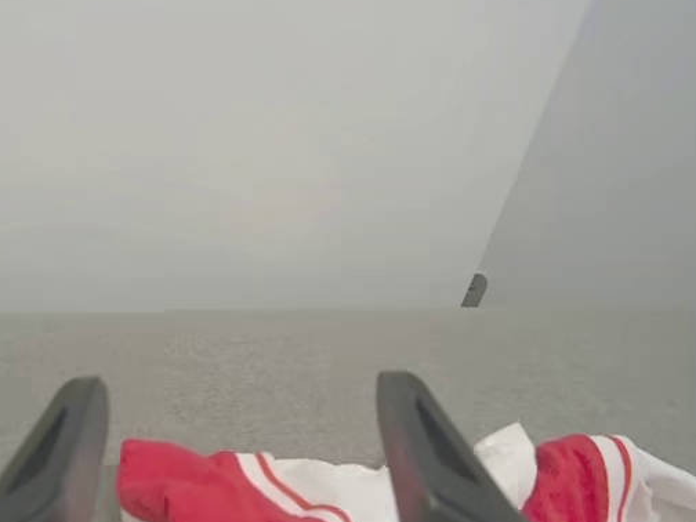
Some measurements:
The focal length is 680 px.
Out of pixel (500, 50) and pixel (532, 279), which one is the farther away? Comparing pixel (500, 50) with pixel (532, 279), the object at greater depth is pixel (532, 279).
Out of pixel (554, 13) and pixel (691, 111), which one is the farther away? Comparing pixel (554, 13) with pixel (691, 111), the object at greater depth is pixel (691, 111).
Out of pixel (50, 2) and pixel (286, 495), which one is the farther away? Comparing pixel (50, 2) with pixel (286, 495), the object at greater depth is pixel (50, 2).
